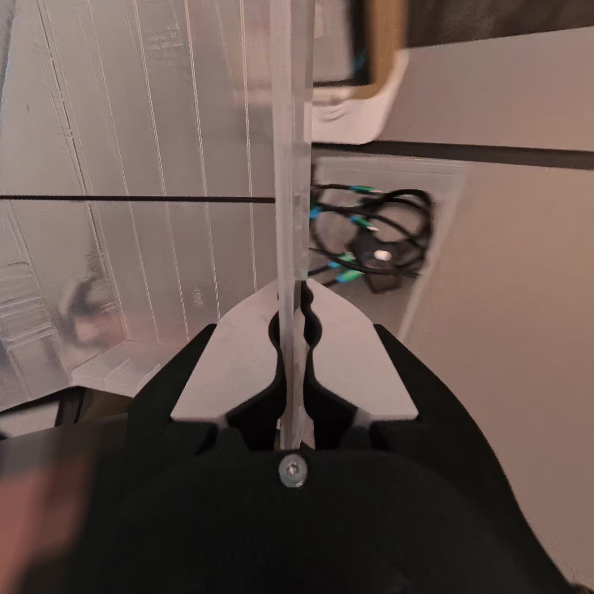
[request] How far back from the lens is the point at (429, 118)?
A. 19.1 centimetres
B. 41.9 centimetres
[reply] B
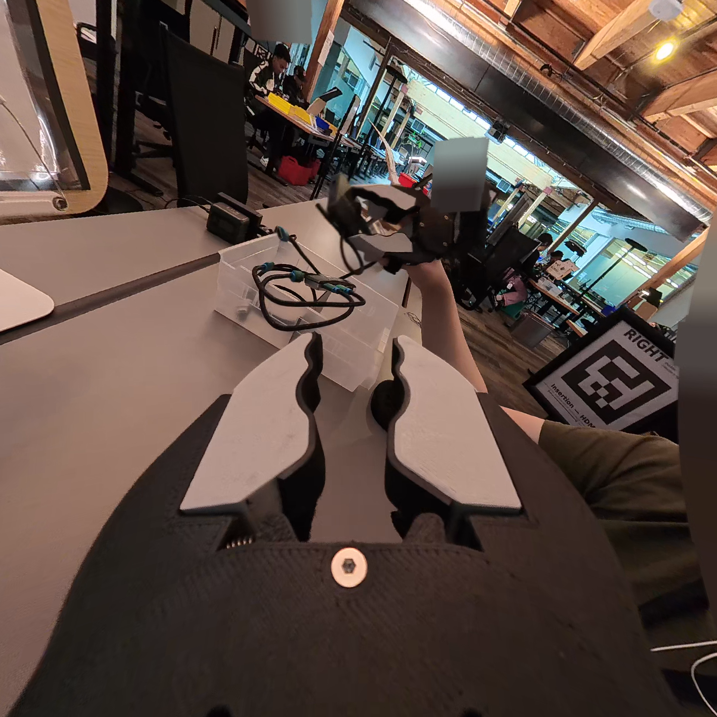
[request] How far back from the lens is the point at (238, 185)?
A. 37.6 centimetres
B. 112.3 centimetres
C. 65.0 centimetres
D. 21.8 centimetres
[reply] B
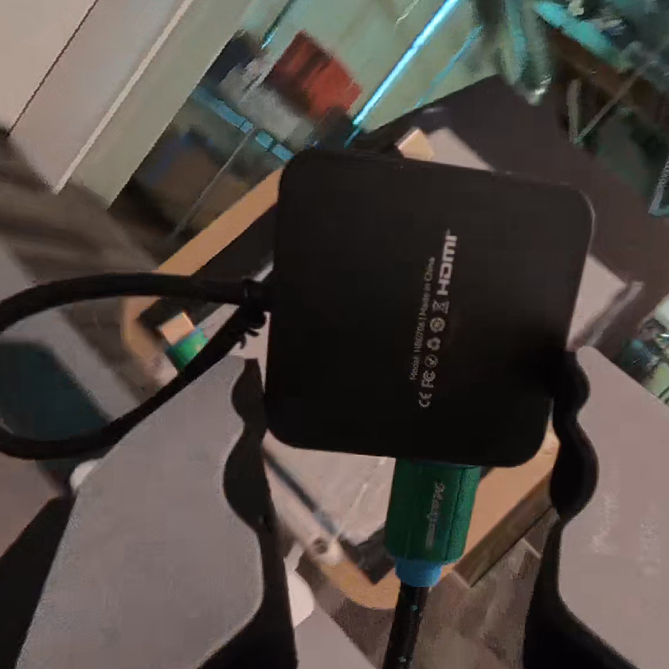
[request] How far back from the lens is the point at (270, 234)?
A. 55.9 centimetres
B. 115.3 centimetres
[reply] A
